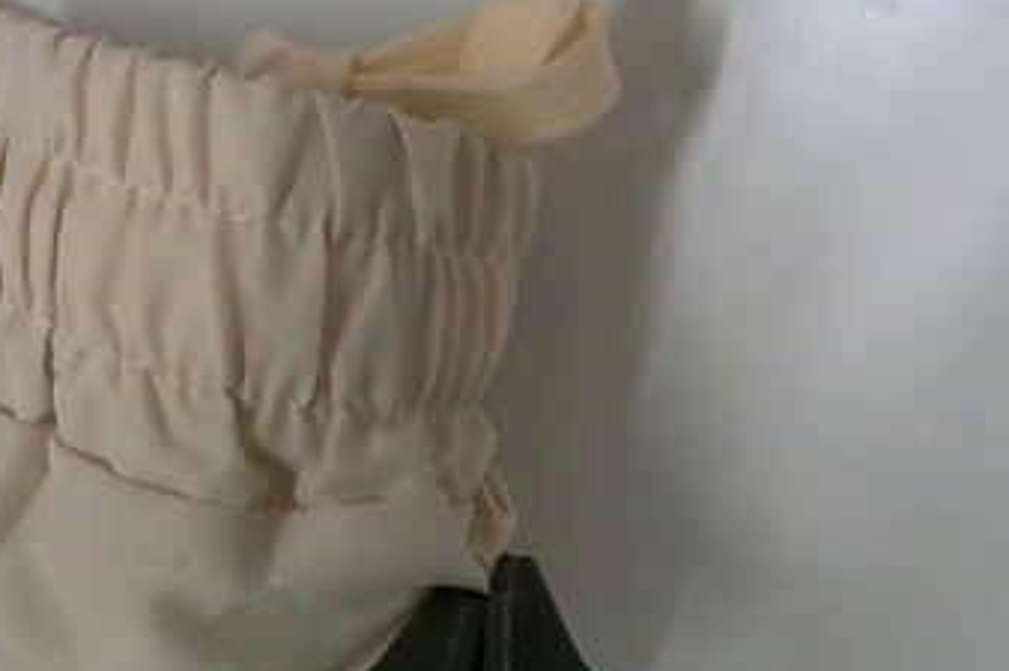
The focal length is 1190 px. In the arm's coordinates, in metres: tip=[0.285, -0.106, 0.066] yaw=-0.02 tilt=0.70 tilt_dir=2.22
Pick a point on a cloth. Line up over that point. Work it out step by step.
Cloth: pixel (108, 341)
Going straight down, the gripper lands at: (634, 471)
Gap right in the picture ≈ -0.045 m
Gap up in the picture ≈ 0.031 m
Picture right, in the arm's axes = (cos(yaw), sin(yaw)) = (cos(-0.02), sin(-0.02)) = (1.000, -0.020)
Picture up, in the arm's axes = (-sin(yaw), cos(yaw)) = (0.020, 1.000)
Move = gap right * picture right + gap up * picture up = -0.045 * (1.000, -0.020) + 0.031 * (0.020, 1.000) = (-0.044, 0.032) m
New position = tip + move = (0.285, -0.106) + (-0.044, 0.032) = (0.241, -0.074) m
Length of the move = sqrt((-0.044)^2 + 0.032^2) = 0.054 m
Lined up already (within 0.02 m)? 0.054 >= 0.02, so no
